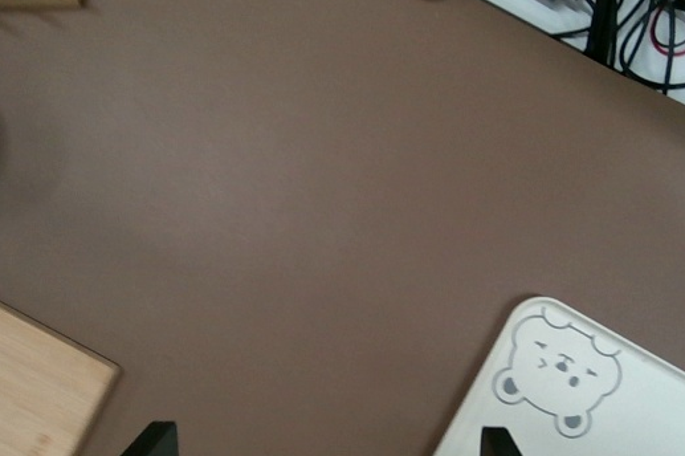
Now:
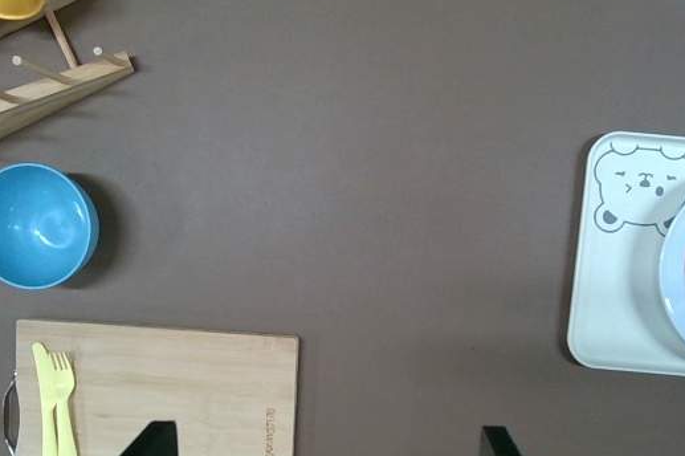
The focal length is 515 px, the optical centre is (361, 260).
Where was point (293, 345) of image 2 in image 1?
[106, 375]
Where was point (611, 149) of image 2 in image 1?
[541, 314]
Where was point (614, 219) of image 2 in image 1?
[514, 390]
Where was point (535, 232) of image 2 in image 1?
[425, 367]
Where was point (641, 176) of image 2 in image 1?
[561, 358]
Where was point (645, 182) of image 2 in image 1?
[563, 365]
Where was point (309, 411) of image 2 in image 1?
out of view
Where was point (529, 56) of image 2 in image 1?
[497, 179]
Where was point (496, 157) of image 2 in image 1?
[418, 268]
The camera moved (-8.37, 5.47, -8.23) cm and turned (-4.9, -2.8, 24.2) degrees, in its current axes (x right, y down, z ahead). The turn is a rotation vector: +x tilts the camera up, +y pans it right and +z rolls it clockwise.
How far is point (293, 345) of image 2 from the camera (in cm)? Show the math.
Same point in image 1: (106, 375)
Lens distortion: small
Corrected for the turn = (106, 375) rotated by (4.9, 2.8, -24.2) degrees = (198, 414)
Disparity in x = 198 - 293 = -95 px
Pixels from centre = 198 - 361 = -163 px
Depth = (focal length × move right - pixels from centre × move ahead) / disparity = (515 × (-8.37) - (-163) × (-8.23)) / (-95) = (-4310.55 - 1341.49) / (-95) = -5652.04 / (-95) = 59.5 cm
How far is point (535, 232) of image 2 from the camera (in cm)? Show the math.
Same point in image 1: (425, 367)
Lens distortion: small
Corrected for the turn = (425, 367) rotated by (4.9, 2.8, -24.2) degrees = (478, 283)
Disparity in x = 478 - 535 = -57 px
Pixels from centre = 478 - 361 = 117 px
Depth = (focal length × move right - pixels from centre × move ahead) / disparity = (515 × (-8.37) - 117 × (-8.23)) / (-57) = (-4310.55 - (-962.91)) / (-57) = -3347.64 / (-57) = 58.7 cm
